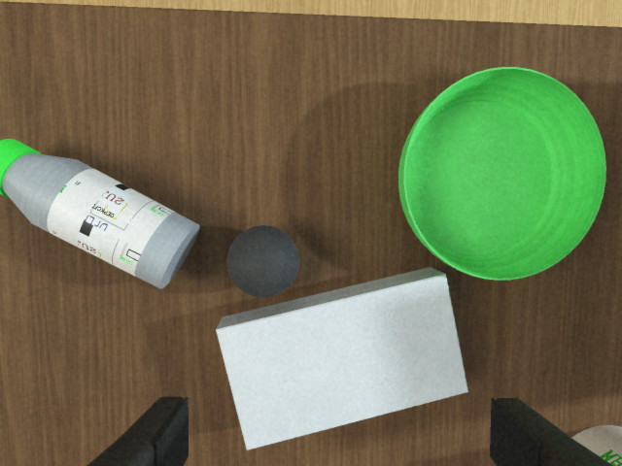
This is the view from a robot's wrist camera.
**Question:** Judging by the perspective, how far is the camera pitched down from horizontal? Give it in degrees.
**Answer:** approximately 84°

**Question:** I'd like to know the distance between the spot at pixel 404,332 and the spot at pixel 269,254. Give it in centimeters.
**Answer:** approximately 9.7 centimetres

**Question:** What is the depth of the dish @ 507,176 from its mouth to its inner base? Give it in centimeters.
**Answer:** approximately 3.1 centimetres

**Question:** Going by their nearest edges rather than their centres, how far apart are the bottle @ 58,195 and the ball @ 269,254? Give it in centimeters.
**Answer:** approximately 2.2 centimetres

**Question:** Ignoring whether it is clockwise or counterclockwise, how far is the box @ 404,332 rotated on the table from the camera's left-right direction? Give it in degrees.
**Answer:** approximately 13°

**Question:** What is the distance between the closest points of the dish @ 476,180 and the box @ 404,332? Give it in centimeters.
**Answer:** approximately 0.6 centimetres

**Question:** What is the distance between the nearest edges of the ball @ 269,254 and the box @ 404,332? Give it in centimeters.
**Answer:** approximately 1.1 centimetres

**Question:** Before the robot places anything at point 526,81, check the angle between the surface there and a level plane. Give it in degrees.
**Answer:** approximately 81°

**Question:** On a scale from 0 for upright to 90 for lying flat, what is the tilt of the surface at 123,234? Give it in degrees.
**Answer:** approximately 85°

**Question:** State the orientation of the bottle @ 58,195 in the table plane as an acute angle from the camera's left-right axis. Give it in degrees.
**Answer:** approximately 29°

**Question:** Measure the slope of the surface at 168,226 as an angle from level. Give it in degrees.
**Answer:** approximately 46°

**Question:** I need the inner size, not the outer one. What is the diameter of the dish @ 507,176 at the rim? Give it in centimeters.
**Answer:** approximately 11.9 centimetres

